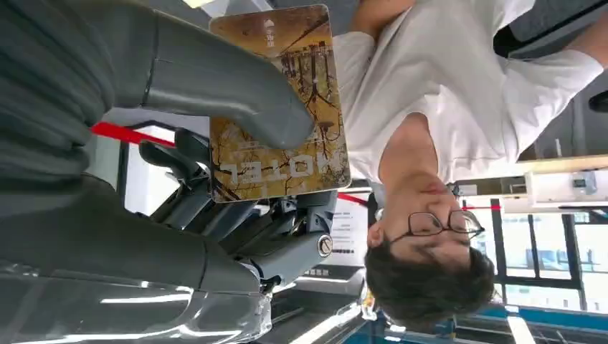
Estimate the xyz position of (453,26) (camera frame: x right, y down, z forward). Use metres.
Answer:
(0.290, -0.287, 0.599)

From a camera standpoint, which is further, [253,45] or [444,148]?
[444,148]

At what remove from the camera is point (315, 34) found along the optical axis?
4.79 inches

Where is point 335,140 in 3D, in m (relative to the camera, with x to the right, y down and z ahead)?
(0.012, -0.013, 0.120)

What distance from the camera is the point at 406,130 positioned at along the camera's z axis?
1.918 ft

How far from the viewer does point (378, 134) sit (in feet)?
2.016

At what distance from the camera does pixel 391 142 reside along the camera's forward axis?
1.947 ft

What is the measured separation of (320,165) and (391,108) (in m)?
0.528

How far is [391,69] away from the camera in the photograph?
0.615 m

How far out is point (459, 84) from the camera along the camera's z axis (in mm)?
590

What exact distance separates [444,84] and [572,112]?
2.094 metres

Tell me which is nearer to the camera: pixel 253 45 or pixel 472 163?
pixel 253 45

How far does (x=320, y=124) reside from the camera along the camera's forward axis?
12.0 cm

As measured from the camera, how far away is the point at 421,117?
0.591 m

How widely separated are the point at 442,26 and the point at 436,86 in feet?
0.415

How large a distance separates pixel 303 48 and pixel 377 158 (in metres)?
0.513

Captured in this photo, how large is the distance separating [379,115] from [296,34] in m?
0.519

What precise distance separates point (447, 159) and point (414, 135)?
3.75 inches

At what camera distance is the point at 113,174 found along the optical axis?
10.862 ft

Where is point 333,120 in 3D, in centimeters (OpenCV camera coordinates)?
(1.1, -2.1, 12.0)
